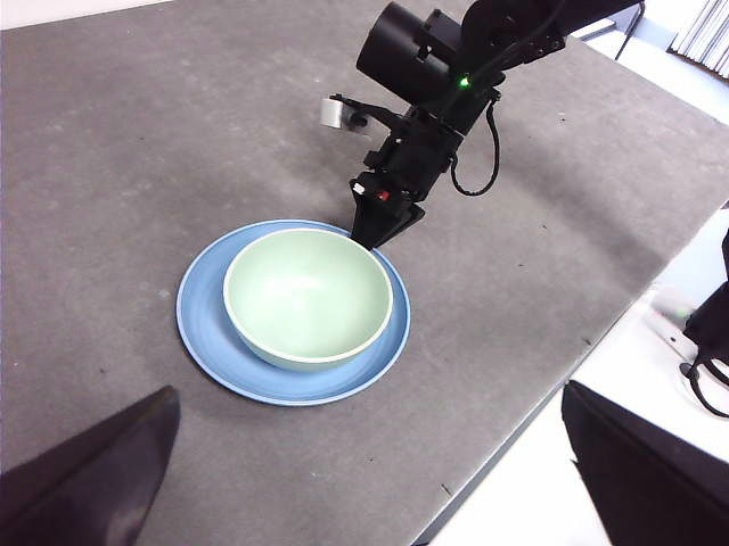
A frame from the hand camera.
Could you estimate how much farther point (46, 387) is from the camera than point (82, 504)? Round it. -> 12 inches
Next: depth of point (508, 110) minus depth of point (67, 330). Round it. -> 14 inches
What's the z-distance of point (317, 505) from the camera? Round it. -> 15 inches
